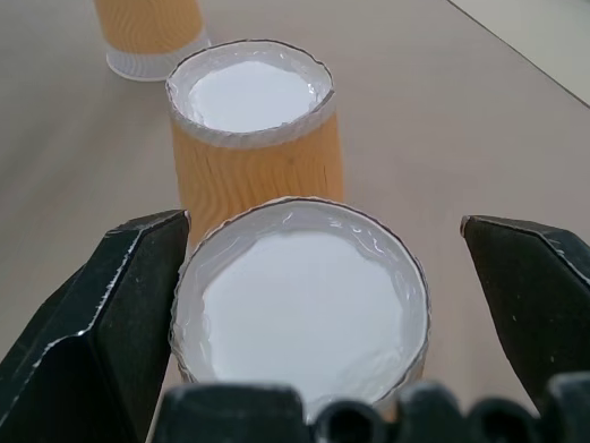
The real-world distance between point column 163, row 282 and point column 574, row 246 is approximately 73 millimetres.
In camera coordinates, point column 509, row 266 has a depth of 85 millimetres.
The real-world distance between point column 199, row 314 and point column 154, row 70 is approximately 242 millimetres.
